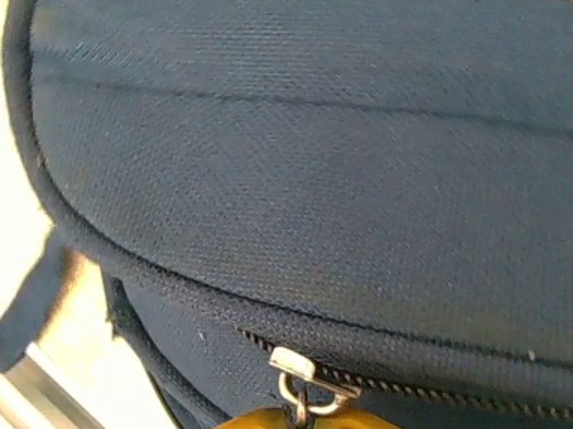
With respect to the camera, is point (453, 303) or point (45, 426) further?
point (45, 426)

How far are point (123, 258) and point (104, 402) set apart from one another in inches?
6.78

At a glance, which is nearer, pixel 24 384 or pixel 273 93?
pixel 273 93

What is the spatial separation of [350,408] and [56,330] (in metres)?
0.209

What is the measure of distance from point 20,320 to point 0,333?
0.051ft

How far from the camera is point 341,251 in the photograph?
0.091m

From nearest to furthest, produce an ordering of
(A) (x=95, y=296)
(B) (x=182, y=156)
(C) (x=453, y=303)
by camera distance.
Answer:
(C) (x=453, y=303) → (B) (x=182, y=156) → (A) (x=95, y=296)

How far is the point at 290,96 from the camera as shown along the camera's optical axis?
0.104 metres

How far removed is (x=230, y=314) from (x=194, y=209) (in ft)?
0.066

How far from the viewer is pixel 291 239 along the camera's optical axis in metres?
0.094

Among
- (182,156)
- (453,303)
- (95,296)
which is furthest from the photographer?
(95,296)

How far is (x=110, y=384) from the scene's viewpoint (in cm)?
25.2

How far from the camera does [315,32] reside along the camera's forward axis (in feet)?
0.352

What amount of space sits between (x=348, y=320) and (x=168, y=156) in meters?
0.046

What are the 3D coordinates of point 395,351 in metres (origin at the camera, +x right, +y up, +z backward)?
(0.016, -0.020, -0.083)

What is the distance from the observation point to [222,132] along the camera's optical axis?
106 mm

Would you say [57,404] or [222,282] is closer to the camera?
[222,282]

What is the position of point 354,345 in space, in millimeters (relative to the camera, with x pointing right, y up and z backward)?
(10, -19, -85)

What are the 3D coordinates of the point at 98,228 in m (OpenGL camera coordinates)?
(-0.035, -0.003, -0.110)

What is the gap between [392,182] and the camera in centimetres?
9.3

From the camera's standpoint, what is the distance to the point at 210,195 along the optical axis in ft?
0.336

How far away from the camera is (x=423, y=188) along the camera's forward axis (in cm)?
9.1
